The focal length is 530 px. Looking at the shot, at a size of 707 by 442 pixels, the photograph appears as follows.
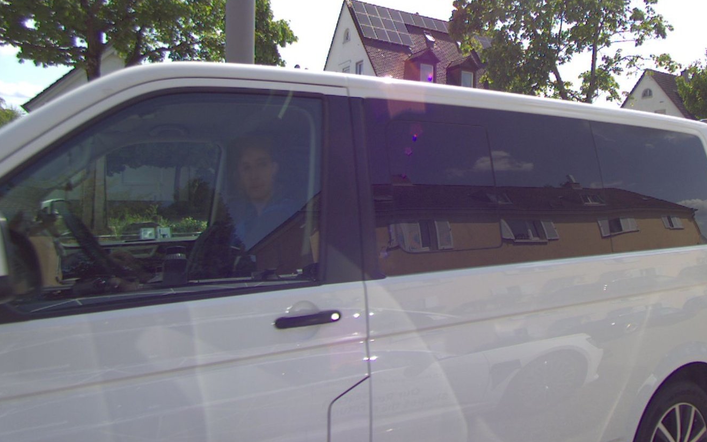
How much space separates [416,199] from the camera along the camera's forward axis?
223 cm

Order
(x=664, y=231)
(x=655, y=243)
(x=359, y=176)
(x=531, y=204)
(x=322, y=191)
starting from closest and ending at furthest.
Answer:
(x=322, y=191) → (x=359, y=176) → (x=531, y=204) → (x=655, y=243) → (x=664, y=231)

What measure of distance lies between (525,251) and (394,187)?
553 millimetres

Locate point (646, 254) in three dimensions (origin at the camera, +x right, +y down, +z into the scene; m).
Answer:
(1.31, 0.15, 2.27)

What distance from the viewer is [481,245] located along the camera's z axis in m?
1.82

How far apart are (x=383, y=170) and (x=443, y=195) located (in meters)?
0.48

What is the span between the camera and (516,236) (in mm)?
1872

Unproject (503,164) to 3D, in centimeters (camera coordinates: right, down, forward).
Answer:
(59, -21, 203)

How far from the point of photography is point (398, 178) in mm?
2246

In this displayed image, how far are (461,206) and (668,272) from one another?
1073 mm

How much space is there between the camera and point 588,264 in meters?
2.09

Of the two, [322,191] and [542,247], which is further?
[542,247]

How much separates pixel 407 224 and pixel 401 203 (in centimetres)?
12

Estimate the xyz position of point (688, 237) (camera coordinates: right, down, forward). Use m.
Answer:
(1.61, 0.08, 2.42)

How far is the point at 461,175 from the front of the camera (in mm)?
2305

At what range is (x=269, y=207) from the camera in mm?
1386

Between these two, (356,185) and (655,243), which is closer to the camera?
(356,185)

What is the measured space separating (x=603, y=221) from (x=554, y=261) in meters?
0.26

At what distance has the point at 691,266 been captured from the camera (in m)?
2.39

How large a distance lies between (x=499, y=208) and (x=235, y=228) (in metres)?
0.91

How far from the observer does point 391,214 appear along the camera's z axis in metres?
2.37

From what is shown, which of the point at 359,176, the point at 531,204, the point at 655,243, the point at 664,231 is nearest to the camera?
the point at 359,176

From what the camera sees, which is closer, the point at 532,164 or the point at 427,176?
the point at 532,164
